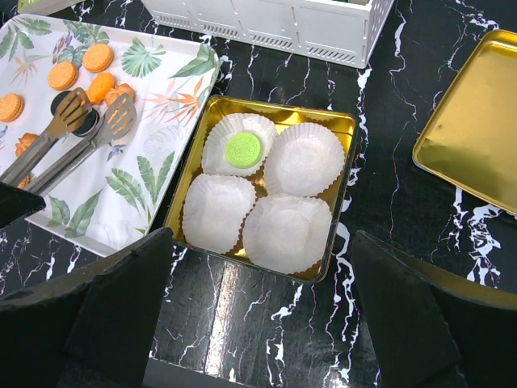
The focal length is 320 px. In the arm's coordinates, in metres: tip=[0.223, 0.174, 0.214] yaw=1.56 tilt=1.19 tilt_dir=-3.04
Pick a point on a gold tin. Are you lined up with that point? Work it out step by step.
Gold tin: at (465, 145)
Going straight down, the gripper lands at: (309, 268)
Offset right in the image ≈ 0.165 m
Offset up in the image ≈ 0.120 m
Image right, in the arm's axes = (cos(yaw), sin(yaw)) = (cos(1.56), sin(1.56)) = (0.011, 1.000)
Image up, in the arm's axes = (-sin(yaw), cos(yaw)) = (-1.000, 0.011)
Move = offset right * image right + offset up * image up = 0.165 * (0.011, 1.000) + 0.120 * (-1.000, 0.011) = (-0.118, 0.166) m
Target = tip + move = (0.223, 0.174) + (-0.118, 0.166) = (0.105, 0.340) m
Length of the move = sqrt((-0.118)^2 + 0.166^2) = 0.204 m
Lined up (within 0.02 m)? 0.204 >= 0.02, so no
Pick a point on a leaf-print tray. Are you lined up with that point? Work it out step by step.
Leaf-print tray: at (102, 208)
Going straight down, the gripper lands at: (309, 268)
Offset right in the image ≈ -0.268 m
Offset up in the image ≈ 0.086 m
Image right, in the arm's axes = (cos(yaw), sin(yaw)) = (cos(1.56), sin(1.56)) = (0.011, 1.000)
Image up, in the arm's axes = (-sin(yaw), cos(yaw)) = (-1.000, 0.011)
Move = offset right * image right + offset up * image up = -0.268 * (0.011, 1.000) + 0.086 * (-1.000, 0.011) = (-0.089, -0.267) m
Target = tip + move = (0.223, 0.174) + (-0.089, -0.267) = (0.134, -0.093) m
Length of the move = sqrt((-0.089)^2 + (-0.267)^2) = 0.281 m
Lined up (within 0.02 m)? 0.281 >= 0.02, so no
